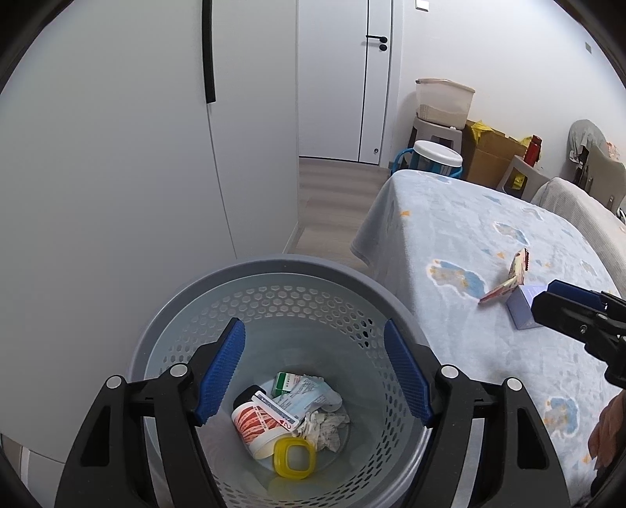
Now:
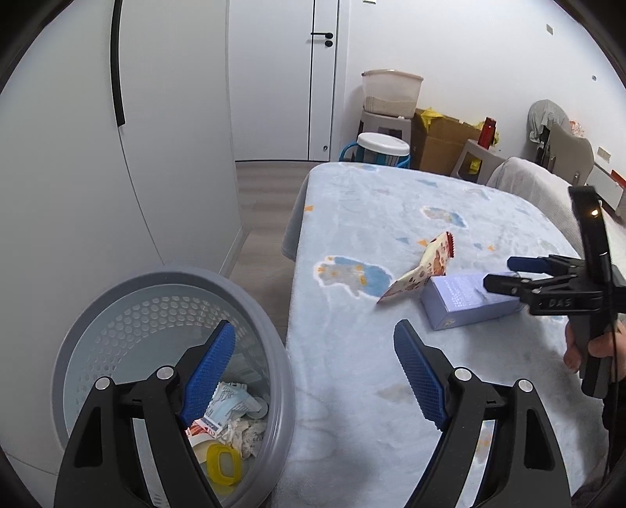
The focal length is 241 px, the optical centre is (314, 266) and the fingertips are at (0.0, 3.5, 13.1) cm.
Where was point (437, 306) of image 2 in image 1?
[522, 309]
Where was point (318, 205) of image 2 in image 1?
[413, 211]
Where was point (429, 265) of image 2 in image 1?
[519, 276]
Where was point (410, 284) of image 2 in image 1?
[507, 290]
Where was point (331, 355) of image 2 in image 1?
[454, 345]
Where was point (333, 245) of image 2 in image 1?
[436, 250]
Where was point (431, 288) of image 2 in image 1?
[519, 295]
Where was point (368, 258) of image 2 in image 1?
[465, 265]
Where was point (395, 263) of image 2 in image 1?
[485, 271]
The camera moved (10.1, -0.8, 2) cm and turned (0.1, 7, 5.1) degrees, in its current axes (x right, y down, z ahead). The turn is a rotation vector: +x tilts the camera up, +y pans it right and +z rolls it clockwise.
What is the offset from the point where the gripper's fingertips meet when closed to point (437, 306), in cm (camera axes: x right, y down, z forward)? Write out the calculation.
Match in image 1: (522, 309)
Lens distortion: too large to triangulate
Depth by eye ≈ 20.2 cm
Right of the camera ≈ 11.4 cm
Down from the camera ≈ 3.7 cm
Offset = (right, down, depth) - fingertips = (11.4, 3.7, 20.2) - (0.0, 3.5, 13.1) = (11.4, 0.2, 7.1) cm
Would closing now pinch that exact spot? no
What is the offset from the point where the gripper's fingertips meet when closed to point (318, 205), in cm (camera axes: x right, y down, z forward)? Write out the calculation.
Match in image 1: (413, 211)
Lens distortion: too large to triangulate
Depth by eye ≈ 36.3 cm
Right of the camera ≈ 0.6 cm
Down from the camera ≈ -9.4 cm
Offset = (right, down, depth) - fingertips = (0.6, -9.4, 36.3) - (0.0, 3.5, 13.1) = (0.6, -12.9, 23.2) cm
Would closing now pinch that exact spot? no
